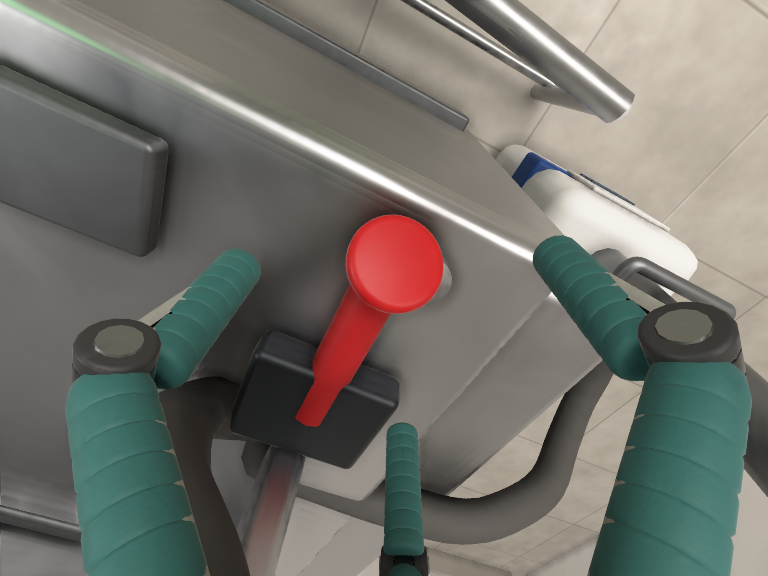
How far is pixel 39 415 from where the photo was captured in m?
0.27

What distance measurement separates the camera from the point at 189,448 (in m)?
0.15

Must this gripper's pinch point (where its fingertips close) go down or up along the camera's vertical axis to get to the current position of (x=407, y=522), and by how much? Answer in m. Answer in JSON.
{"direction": "down", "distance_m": 0.066}

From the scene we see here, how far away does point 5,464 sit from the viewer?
31.4 cm

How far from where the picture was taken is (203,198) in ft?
0.56

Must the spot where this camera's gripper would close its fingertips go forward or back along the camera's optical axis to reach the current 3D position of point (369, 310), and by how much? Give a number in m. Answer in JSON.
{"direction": "forward", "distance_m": 0.039}

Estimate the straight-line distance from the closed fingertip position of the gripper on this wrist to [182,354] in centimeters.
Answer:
7.2

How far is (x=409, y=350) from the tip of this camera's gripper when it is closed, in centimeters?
8.7

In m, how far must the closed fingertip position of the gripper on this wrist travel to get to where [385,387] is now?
0.09

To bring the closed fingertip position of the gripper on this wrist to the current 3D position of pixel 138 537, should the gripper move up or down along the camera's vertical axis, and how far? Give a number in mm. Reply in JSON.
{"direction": "down", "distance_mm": 20}

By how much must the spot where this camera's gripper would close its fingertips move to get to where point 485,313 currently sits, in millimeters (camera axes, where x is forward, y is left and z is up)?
(66, -51, 1)

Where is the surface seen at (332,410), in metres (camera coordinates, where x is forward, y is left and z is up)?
(0.208, 0.030, -0.072)

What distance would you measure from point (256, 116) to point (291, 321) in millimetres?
108

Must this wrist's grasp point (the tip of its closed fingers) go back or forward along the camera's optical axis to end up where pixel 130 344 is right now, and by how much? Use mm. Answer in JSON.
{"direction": "back", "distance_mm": 61}

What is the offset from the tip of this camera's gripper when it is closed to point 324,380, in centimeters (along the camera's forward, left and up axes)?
(6.4, 3.7, -3.6)

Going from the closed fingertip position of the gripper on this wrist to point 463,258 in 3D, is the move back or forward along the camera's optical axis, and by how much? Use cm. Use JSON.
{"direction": "forward", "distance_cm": 4.9}

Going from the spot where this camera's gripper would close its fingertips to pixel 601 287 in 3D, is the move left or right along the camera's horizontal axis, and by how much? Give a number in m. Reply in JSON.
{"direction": "right", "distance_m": 0.046}

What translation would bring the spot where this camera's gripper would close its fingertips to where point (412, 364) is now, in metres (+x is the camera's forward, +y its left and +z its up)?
(0.090, -0.013, -0.032)

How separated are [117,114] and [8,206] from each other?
87 mm

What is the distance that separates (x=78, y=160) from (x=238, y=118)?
70 mm
